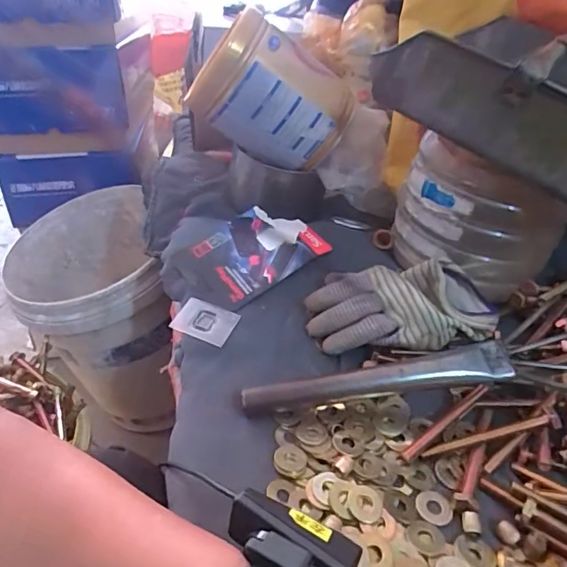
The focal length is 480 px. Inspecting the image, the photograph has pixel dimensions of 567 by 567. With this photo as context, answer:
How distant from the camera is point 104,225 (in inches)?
36.77

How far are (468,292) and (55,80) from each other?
2.785 feet

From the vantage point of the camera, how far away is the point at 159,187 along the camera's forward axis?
67.2cm

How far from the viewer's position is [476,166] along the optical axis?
45.9 centimetres

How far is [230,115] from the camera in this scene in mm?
536

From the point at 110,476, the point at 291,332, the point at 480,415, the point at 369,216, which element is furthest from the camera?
the point at 369,216

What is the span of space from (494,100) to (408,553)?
1.166ft

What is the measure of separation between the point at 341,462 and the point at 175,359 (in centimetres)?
19.1

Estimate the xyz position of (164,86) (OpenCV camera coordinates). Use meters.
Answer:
(-0.352, -0.583, 1.373)

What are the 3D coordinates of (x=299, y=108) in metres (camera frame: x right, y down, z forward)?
(0.018, -0.192, 0.521)

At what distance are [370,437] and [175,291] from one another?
0.819 feet

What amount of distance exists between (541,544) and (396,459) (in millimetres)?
101

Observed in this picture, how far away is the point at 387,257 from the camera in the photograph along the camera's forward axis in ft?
1.797

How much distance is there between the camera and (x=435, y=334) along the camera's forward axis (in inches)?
17.90

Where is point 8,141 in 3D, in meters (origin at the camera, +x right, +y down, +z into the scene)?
(-0.562, -0.289, 0.930)

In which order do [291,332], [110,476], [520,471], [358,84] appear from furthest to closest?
[358,84] > [291,332] > [520,471] > [110,476]

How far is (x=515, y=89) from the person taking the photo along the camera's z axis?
398 millimetres

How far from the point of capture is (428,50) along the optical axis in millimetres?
416

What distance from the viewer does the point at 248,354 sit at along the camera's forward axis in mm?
461

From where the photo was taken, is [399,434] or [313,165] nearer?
[399,434]

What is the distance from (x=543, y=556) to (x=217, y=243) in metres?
0.383

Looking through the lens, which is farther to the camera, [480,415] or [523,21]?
[523,21]

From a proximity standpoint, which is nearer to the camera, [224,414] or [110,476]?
[110,476]
